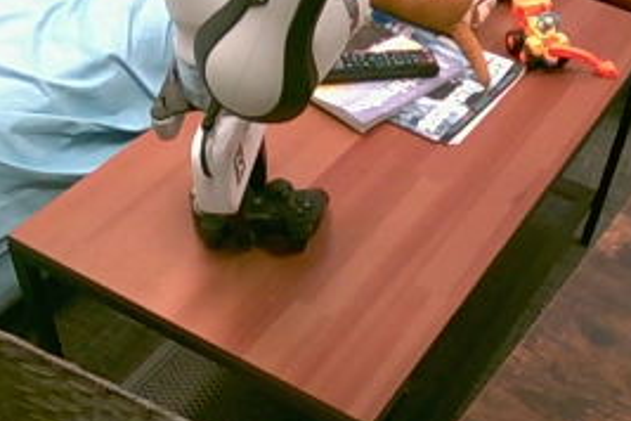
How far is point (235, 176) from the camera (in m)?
0.854
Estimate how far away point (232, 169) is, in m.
0.844
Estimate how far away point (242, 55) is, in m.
0.692
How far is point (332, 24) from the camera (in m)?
0.726
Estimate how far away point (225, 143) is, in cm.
82.5
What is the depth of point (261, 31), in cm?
68.0
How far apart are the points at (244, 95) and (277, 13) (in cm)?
7.2
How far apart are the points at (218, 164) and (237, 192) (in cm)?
4.4
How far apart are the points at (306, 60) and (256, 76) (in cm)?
4.0
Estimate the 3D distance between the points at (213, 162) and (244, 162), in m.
0.058
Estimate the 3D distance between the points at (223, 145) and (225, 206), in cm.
6.1
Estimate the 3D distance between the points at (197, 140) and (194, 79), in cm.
5.5
